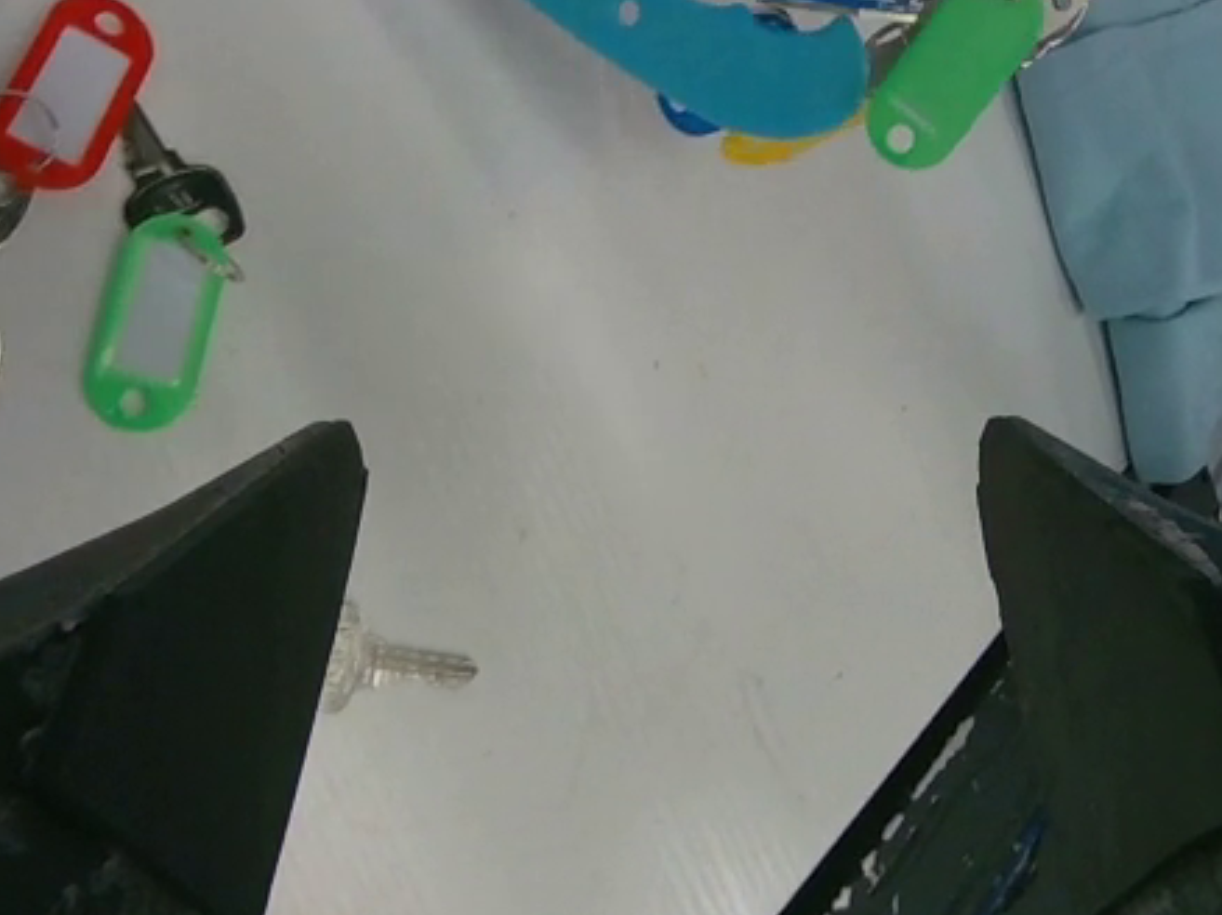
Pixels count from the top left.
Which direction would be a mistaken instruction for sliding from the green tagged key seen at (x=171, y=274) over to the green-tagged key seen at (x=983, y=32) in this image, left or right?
left
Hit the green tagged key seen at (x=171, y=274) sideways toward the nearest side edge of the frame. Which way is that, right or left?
left
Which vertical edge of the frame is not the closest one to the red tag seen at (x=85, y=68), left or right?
right
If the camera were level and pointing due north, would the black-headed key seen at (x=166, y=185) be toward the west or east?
west
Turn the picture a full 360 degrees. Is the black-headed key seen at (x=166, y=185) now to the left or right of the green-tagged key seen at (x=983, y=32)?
left
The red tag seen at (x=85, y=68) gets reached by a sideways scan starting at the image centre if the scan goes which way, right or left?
left
